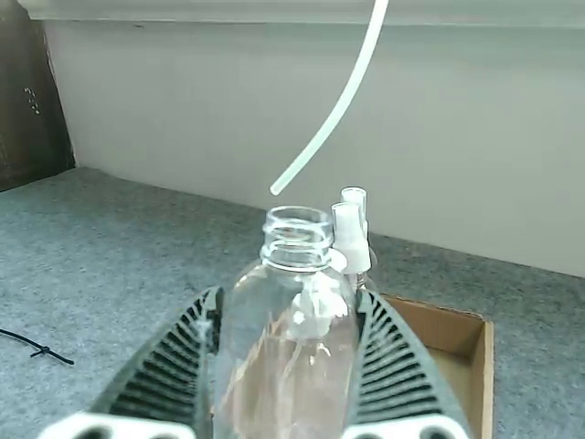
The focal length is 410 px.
**For this photo, is the surface at x=57, y=63 or the cardboard box at x=462, y=337 closer to the camera?
A: the cardboard box at x=462, y=337 B: the surface at x=57, y=63**
A

**Would you say the surface at x=520, y=184 sits under 87 cm away from the camera?
A: Yes B: No**
A

**Check which of the surface at x=405, y=310 and the surface at x=163, y=377 is farther from the camera.
A: the surface at x=163, y=377 B: the surface at x=405, y=310**
B

